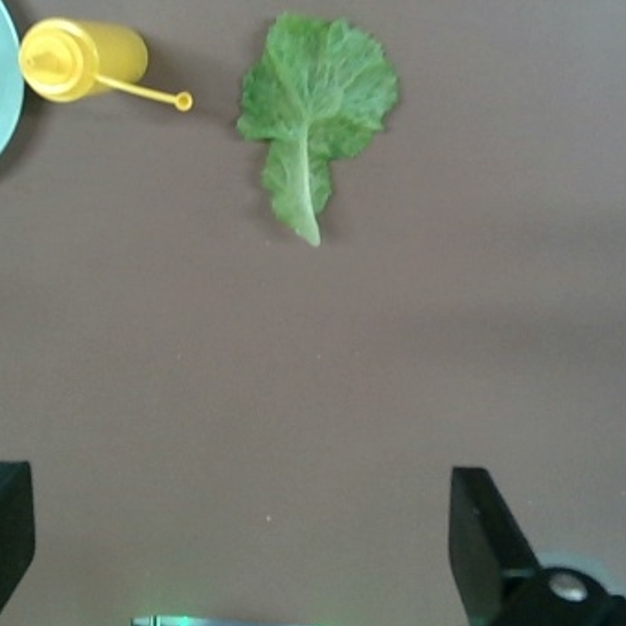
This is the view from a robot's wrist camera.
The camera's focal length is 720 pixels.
> Of the leaf and the bottle near (85,59), how many sit further left in the photo than the bottle near (85,59): one or none?
none
> The arm must reach the bottle near (85,59), starting from the leaf; which direction across the image is that, left or right?
left
